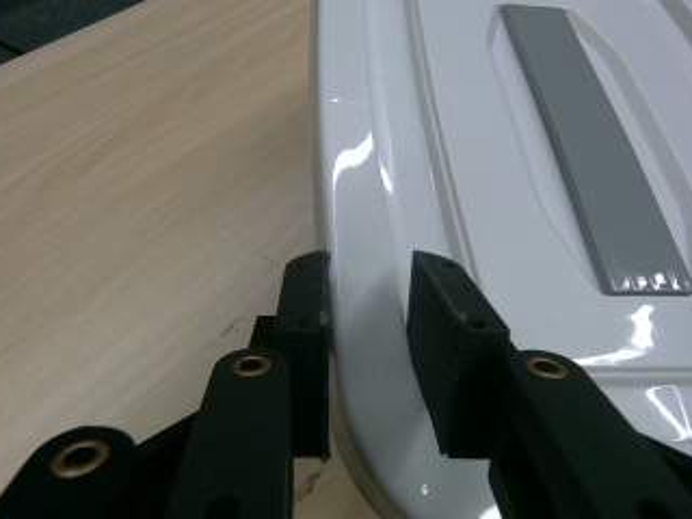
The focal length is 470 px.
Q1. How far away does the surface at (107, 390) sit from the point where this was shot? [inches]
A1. The depth of the surface at (107, 390) is 8.5 inches.

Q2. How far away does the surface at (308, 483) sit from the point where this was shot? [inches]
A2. The depth of the surface at (308, 483) is 8.2 inches.

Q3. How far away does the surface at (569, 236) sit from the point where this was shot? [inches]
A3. The depth of the surface at (569, 236) is 6.7 inches.

